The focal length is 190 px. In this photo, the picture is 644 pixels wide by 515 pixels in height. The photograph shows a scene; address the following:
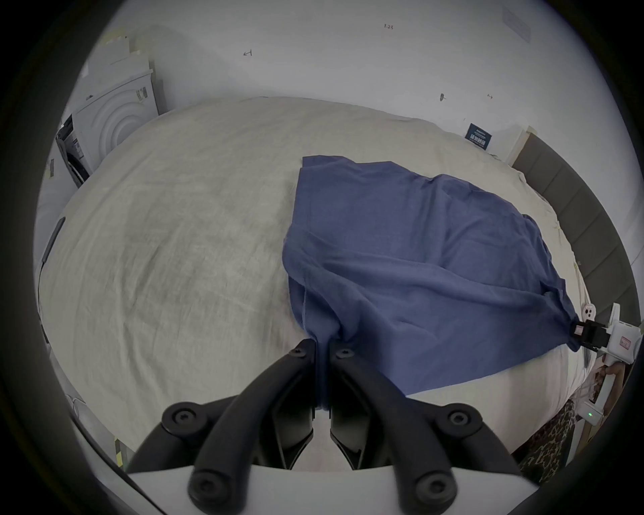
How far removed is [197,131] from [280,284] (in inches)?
20.66

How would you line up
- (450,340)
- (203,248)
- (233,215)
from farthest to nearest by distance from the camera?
(233,215), (203,248), (450,340)

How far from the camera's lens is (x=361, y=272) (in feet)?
0.57

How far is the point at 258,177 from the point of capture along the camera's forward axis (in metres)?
0.26

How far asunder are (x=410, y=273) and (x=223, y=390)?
20.3 centimetres

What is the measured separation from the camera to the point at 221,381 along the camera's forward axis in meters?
0.12

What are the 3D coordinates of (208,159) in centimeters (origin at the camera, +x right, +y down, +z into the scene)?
(-21.8, -18.9, 28.7)

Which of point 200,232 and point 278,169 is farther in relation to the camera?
point 278,169

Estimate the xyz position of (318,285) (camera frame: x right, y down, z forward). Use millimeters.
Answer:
(-3, 20, 140)

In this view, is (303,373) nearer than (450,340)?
Yes

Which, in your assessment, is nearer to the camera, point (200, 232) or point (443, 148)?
point (200, 232)

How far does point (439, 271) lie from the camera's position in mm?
183

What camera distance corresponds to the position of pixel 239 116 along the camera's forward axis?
451mm

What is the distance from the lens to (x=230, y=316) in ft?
0.51

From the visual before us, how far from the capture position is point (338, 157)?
295mm

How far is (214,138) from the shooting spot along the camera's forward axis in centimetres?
34.1

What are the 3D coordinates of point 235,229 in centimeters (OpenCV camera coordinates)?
(-10.2, -3.4, 20.7)

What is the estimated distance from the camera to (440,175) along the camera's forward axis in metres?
0.31

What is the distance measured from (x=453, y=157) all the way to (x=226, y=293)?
2.163ft

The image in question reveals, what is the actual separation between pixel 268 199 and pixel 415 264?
7.68 inches

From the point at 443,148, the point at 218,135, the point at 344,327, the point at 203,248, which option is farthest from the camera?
the point at 443,148

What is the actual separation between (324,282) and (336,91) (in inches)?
39.16

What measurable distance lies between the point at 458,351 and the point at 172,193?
442 millimetres
